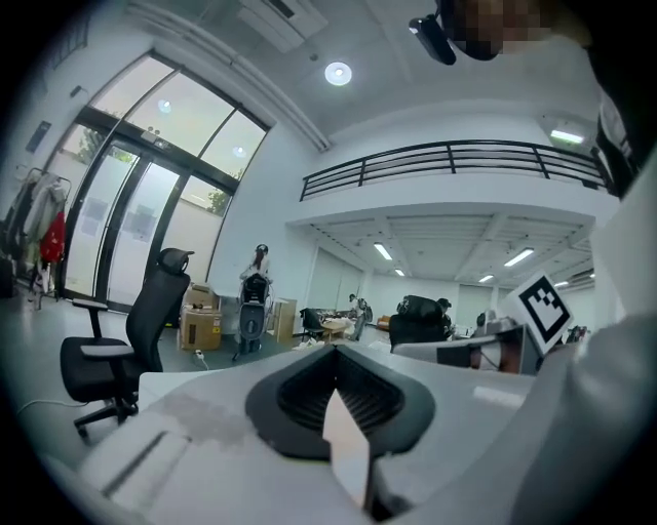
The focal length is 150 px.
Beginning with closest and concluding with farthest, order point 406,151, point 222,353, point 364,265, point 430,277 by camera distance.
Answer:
point 222,353
point 406,151
point 430,277
point 364,265

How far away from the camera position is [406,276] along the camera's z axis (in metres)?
5.103

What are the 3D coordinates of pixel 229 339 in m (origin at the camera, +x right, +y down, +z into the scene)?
(-1.530, 1.120, 1.933)

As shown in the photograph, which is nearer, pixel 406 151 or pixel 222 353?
pixel 222 353

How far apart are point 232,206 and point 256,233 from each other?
0.640 metres

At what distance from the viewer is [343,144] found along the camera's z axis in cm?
310.8

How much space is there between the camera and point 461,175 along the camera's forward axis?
1444mm

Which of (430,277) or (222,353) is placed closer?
(222,353)

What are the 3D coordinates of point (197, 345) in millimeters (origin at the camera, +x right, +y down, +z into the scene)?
(-1565, 934, 1345)

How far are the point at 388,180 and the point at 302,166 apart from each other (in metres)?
2.282

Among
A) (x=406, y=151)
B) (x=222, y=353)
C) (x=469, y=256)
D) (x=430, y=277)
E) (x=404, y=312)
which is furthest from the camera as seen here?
(x=430, y=277)

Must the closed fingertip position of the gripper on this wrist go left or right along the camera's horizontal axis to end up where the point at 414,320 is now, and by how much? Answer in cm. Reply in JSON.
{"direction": "right", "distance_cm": 50.4}

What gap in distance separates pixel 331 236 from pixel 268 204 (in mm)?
1840

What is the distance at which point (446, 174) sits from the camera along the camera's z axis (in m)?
1.562

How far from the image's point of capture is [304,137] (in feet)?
10.253

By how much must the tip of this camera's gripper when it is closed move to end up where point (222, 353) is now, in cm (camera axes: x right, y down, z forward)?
(-135.8, 103.5, 140.9)

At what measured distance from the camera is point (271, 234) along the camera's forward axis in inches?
114.73

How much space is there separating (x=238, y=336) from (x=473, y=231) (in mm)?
4329

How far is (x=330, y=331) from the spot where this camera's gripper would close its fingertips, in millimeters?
3653

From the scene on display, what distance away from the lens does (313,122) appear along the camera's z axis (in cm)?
281.0

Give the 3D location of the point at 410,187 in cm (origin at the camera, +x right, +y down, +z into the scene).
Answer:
(105.3, -105.5, 182.3)

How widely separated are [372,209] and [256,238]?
6.858 feet

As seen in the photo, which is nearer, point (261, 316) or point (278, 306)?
point (261, 316)

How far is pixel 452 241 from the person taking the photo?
2.737 metres

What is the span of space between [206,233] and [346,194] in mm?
2427

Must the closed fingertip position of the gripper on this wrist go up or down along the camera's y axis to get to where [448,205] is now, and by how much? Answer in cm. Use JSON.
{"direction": "up", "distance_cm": 79.4}

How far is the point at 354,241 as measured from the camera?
4.122 metres
